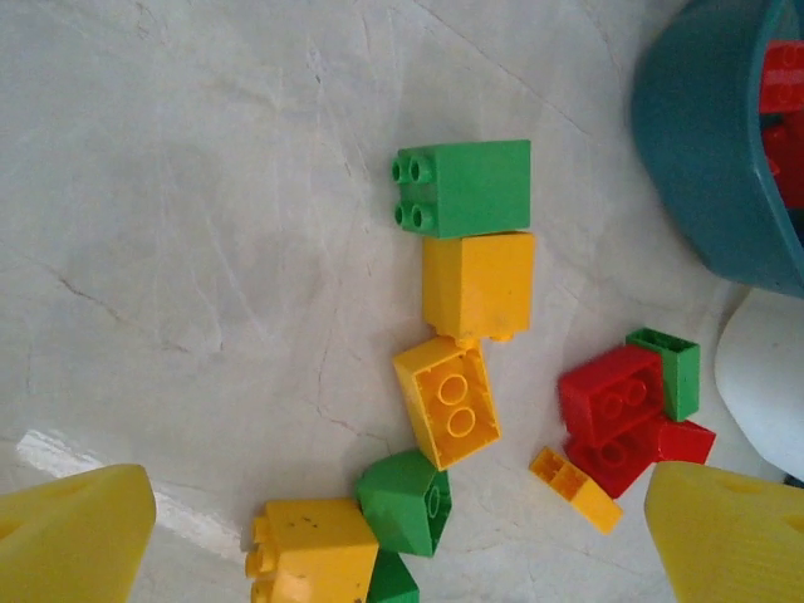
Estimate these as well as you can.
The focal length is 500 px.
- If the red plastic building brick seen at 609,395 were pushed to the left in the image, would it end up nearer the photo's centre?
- Yes.
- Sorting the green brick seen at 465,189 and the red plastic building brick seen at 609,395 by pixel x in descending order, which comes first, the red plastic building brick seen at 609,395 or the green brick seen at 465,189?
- The red plastic building brick.
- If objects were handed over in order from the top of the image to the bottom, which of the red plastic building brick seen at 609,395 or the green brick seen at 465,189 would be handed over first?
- The green brick.
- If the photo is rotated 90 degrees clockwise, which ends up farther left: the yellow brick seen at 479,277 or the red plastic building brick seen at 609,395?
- The red plastic building brick.
